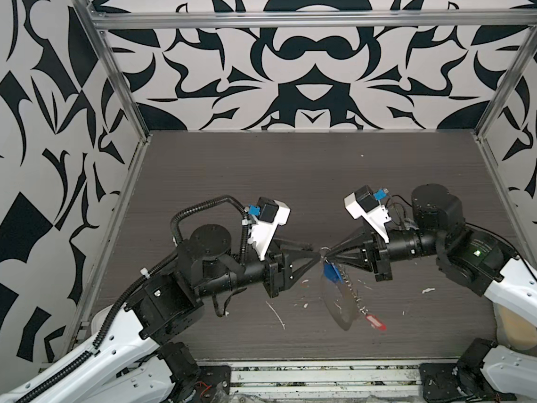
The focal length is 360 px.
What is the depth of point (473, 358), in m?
0.662
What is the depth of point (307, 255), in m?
0.589
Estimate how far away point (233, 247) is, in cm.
51.7
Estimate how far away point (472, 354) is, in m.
0.675
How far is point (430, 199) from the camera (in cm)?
52.9
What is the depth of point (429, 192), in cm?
54.1
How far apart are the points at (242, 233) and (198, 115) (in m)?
0.790
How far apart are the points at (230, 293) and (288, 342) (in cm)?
29.9
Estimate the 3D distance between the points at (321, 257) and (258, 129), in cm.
73.7
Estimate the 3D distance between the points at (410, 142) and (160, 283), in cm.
97.3
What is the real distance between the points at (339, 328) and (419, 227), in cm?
22.5
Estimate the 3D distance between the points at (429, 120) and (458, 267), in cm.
82.6
